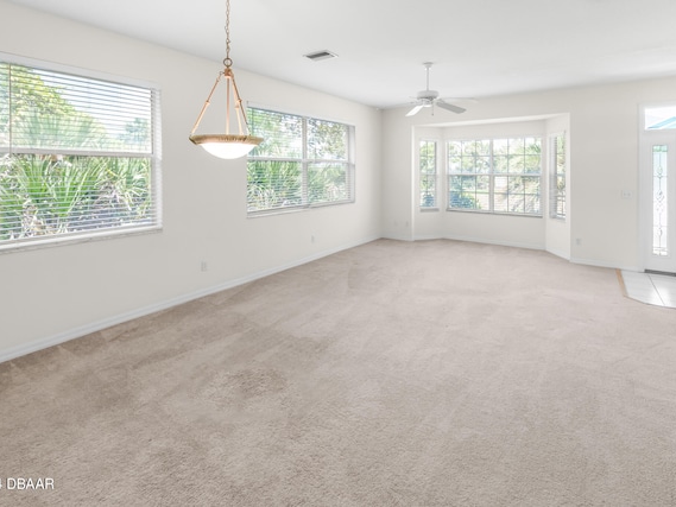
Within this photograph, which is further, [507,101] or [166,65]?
[507,101]

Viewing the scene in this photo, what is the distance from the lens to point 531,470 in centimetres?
205

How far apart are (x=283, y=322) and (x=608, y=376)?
269cm

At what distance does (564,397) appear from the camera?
2.75 metres

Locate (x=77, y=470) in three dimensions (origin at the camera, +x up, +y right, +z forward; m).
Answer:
(-1.03, -1.23, 2.08)

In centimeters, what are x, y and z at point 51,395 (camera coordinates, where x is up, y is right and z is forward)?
(-92, -185, 283)

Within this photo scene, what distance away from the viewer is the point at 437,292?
5.22 metres

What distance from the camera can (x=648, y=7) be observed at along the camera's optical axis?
349cm

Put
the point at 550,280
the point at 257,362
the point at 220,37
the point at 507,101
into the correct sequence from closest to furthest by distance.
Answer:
the point at 257,362 → the point at 220,37 → the point at 550,280 → the point at 507,101

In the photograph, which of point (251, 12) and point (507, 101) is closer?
point (251, 12)

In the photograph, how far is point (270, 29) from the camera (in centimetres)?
396

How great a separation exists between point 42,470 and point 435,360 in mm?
2482

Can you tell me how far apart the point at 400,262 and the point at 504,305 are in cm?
239

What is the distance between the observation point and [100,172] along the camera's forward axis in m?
4.11

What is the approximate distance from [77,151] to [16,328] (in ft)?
5.09

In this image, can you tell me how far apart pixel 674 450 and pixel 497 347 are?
1442 millimetres

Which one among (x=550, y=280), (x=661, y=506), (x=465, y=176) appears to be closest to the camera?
(x=661, y=506)

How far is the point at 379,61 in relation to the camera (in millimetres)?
5109

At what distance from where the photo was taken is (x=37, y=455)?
220 cm

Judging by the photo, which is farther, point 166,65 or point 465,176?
point 465,176

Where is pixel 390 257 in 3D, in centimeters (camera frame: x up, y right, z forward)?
(-6, 88, 739)

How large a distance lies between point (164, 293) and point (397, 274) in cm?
304

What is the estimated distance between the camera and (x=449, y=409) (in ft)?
8.61
